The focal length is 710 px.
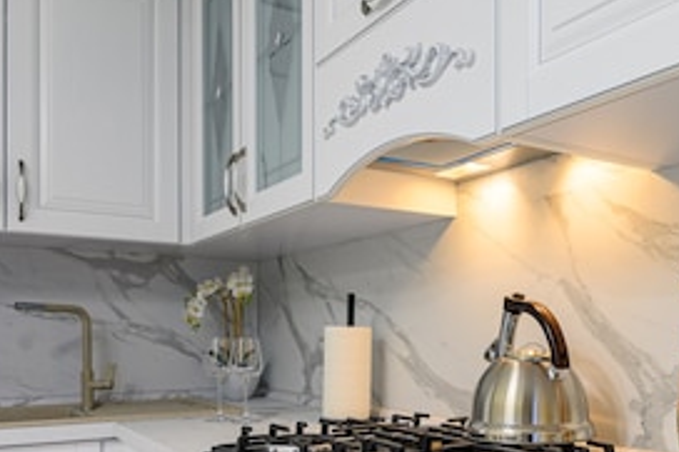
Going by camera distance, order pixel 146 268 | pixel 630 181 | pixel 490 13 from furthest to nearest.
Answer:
pixel 146 268 > pixel 630 181 > pixel 490 13

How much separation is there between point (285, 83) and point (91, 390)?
1.22m

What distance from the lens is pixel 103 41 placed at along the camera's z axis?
231cm

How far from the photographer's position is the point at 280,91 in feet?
5.65

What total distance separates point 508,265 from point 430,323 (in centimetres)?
31

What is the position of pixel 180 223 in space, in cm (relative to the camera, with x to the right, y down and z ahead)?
(-46, 1, 235)

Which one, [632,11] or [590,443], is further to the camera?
[590,443]

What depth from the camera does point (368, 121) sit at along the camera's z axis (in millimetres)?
1314

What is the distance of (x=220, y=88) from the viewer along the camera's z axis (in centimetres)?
215

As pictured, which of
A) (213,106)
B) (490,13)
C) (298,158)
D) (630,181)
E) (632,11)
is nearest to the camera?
(632,11)

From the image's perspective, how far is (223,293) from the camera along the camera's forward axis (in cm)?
253

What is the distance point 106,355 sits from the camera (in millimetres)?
2551

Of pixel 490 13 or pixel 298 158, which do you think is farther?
pixel 298 158

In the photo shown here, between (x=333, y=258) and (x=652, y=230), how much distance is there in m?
1.21

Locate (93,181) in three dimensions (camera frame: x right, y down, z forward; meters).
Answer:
(-0.68, -0.11, 2.26)

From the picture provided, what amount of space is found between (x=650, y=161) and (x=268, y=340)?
5.82 ft

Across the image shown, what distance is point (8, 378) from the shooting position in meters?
2.41

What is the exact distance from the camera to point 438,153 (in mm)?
1526

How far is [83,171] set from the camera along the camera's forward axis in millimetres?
2249

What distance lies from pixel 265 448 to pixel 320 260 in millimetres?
1074

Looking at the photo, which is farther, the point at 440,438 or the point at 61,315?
the point at 61,315

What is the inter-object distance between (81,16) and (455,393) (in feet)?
4.96

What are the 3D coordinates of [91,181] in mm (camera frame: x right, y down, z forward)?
(-681, -106, 2251)
